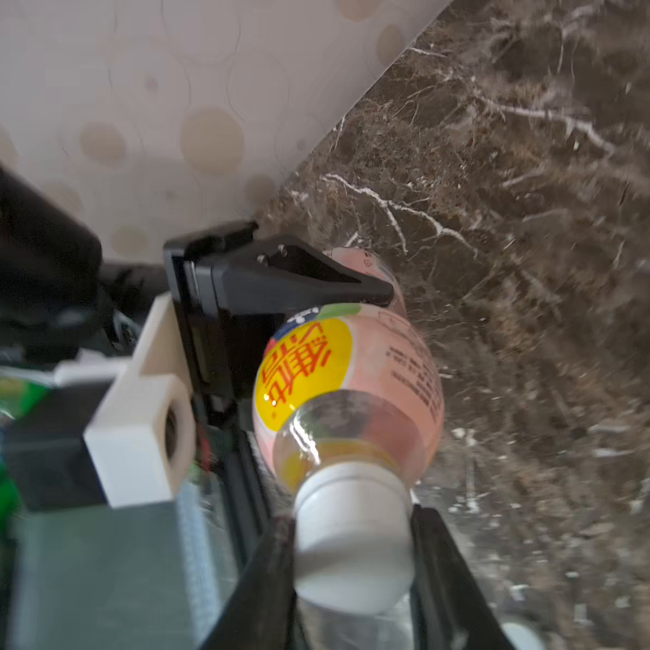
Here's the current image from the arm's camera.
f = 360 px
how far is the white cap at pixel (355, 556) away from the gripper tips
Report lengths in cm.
Straight-line range from the fingertips to the white cap at pixel (355, 556): 1.1 centimetres.
